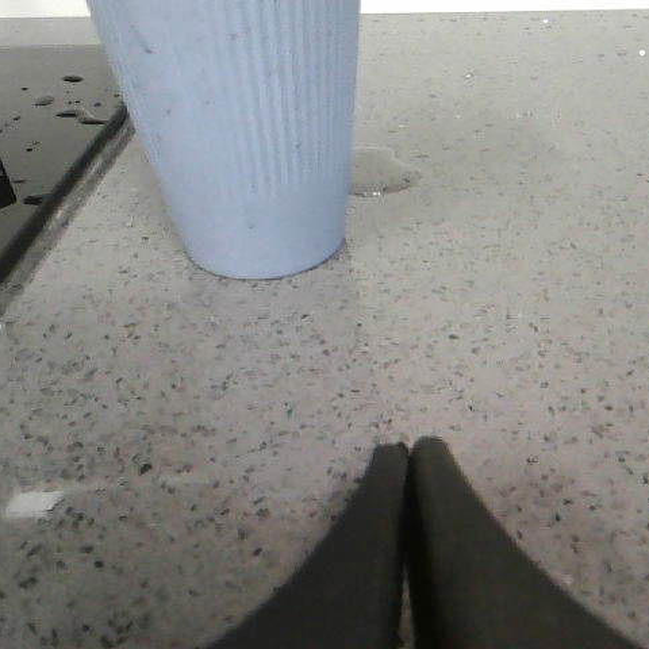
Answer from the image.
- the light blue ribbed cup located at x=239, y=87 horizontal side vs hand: left
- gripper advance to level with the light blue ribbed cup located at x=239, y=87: 87 millimetres
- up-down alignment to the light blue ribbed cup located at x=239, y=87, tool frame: 64 millimetres up
